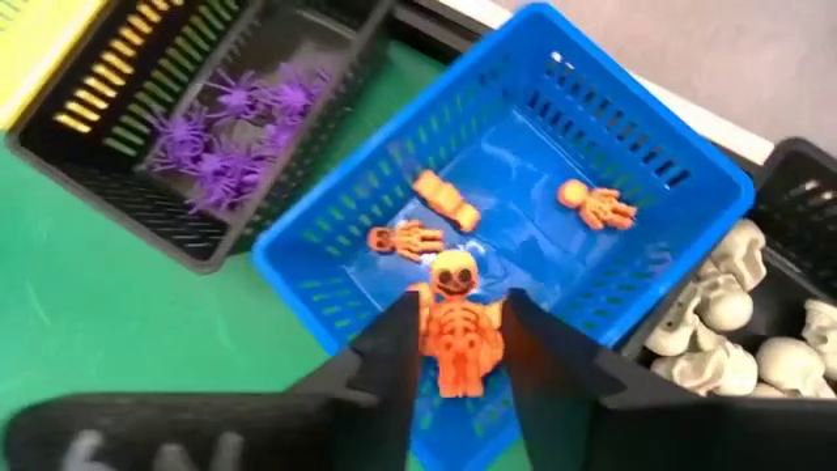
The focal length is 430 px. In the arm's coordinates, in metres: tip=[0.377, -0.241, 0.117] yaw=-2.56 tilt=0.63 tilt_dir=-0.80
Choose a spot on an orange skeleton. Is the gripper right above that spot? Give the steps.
Orange skeleton: at (455, 326)
Spot straight below the gripper: (467, 323)
Offset right in the image ≈ -0.005 m
Offset up in the image ≈ 0.000 m
Image right, in the arm's axes = (cos(yaw), sin(yaw)) = (cos(-2.56), sin(-2.56)) = (-0.836, -0.549)
Image up, in the arm's axes = (-sin(yaw), cos(yaw)) = (0.549, -0.836)
Move = offset right × image right + offset up × image up = -0.005 × (-0.836, -0.549) + 0.000 × (0.549, -0.836) = (0.004, 0.003) m
New position = tip + move = (0.377, -0.241) + (0.004, 0.003) = (0.381, -0.238) m
Distance to move = √(0.004² + 0.003²) = 0.005 m
Lined up (within 0.02 m)? 0.005 < 0.02, so yes
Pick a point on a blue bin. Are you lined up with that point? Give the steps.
Blue bin: at (590, 170)
Spot straight below the gripper: (467, 323)
Offset right in the image ≈ 0.060 m
Offset up in the image ≈ 0.075 m
Image right, in the arm's axes = (cos(yaw), sin(yaw)) = (cos(-2.56), sin(-2.56)) = (-0.836, -0.549)
Image up, in the arm's axes = (-sin(yaw), cos(yaw)) = (0.549, -0.836)
Move = offset right × image right + offset up × image up = 0.060 × (-0.836, -0.549) + 0.075 × (0.549, -0.836) = (-0.009, -0.096) m
New position = tip + move = (0.377, -0.241) + (-0.009, -0.096) = (0.368, -0.337) m
Distance to move = √((-0.009)² + (-0.096)²) = 0.096 m
Lined up (within 0.02 m)? 0.096 ≥ 0.02, so no
